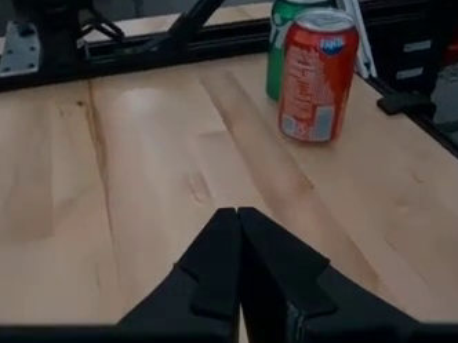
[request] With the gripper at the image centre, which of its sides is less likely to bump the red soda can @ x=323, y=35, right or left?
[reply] left
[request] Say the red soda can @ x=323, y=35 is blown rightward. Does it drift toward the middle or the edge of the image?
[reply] the edge
